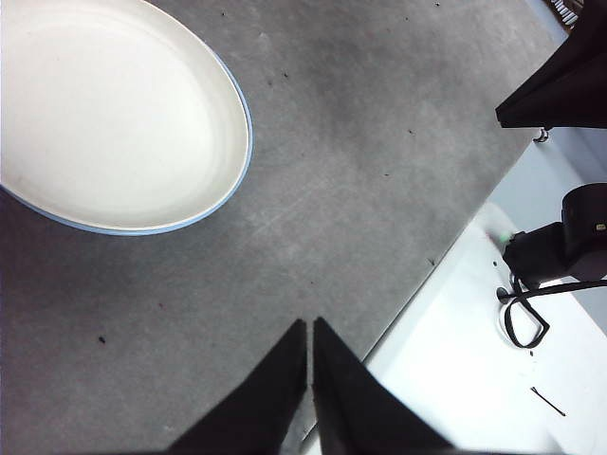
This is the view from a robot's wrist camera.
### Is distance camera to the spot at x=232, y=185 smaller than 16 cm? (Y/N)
N

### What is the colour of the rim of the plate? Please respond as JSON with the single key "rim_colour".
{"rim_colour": "blue"}

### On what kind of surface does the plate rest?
On a dark grey tabletop

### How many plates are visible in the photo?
One plate

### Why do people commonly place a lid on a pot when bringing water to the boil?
A lid traps heat and steam, so the water boils more quickly.

